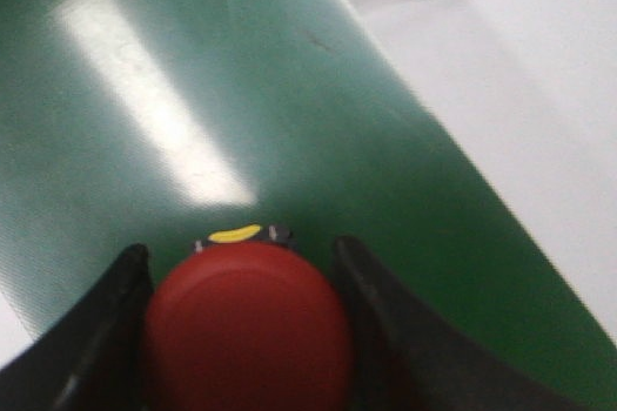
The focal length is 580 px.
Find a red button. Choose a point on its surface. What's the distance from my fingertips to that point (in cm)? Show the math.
Where the fingertips would meet: pixel (251, 288), depth ~ 11.7 cm
Red button: pixel (247, 345), depth ~ 9.1 cm
Forward = object depth - fingertip depth = 9.1 - 11.7 = -2.6 cm
Right of the fingertips ~ -0.1 cm
Down from the fingertips ~ 0.2 cm
Distance = sqrt(forward**2 + right**2 + down**2) = sqrt((-2.6)**2 + (-0.1)**2 + 0.2**2) = 2.6 cm
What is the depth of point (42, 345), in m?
0.08
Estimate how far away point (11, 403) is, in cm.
6.5
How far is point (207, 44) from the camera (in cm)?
19.8
